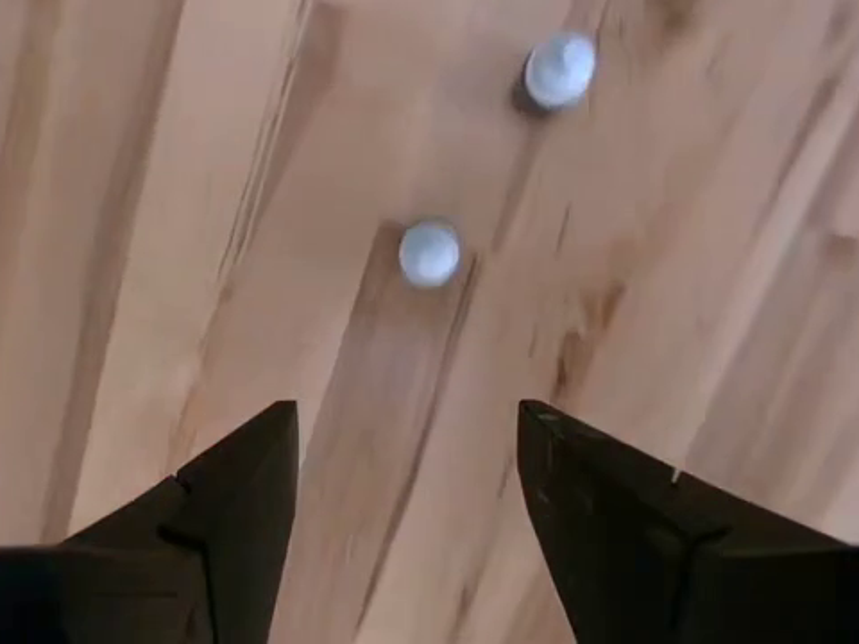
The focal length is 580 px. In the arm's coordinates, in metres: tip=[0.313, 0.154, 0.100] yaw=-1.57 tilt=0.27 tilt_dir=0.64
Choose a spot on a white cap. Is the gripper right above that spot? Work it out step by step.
White cap: at (561, 61)
Going straight down, the gripper lands at: (436, 331)
Gap right in the image ≈ 0.032 m
Gap up in the image ≈ 0.081 m
Image right, in the arm's axes = (cos(yaw), sin(yaw)) = (cos(-1.57), sin(-1.57)) = (0.001, -1.000)
Image up, in the arm's axes = (-sin(yaw), cos(yaw)) = (1.000, 0.001)
Move = gap right * image right + gap up * image up = 0.032 * (0.001, -1.000) + 0.081 * (1.000, 0.001) = (0.081, -0.032) m
New position = tip + move = (0.313, 0.154) + (0.081, -0.032) = (0.394, 0.122) m
Distance to move = sqrt(0.081^2 + (-0.032)^2) = 0.087 m
Lined up (within 0.02 m)? 0.087 >= 0.02, so no
